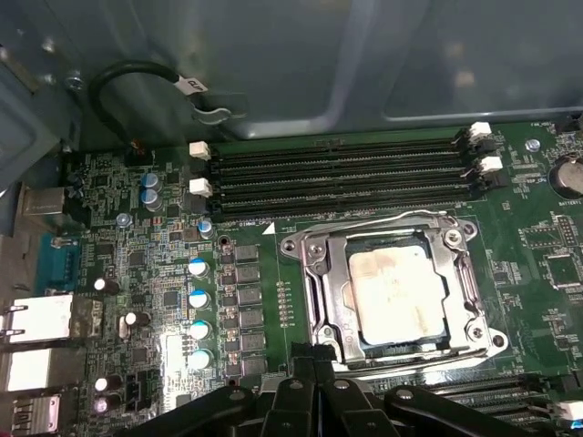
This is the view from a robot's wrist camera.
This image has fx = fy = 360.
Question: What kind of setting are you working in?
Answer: Inside a metal computer case.

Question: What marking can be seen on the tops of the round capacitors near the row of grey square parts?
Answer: Their light tops are marked with a patch of blue.

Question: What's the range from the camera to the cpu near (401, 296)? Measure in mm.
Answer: Looks like 170mm.

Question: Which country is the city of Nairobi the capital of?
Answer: Nairobi is the capital of Kenya.

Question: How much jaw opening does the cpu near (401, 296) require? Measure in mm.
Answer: Best guess: 45mm.

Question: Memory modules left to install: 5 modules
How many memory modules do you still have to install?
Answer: I still have 5 modules to install.

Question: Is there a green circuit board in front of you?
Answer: Yes, there is.

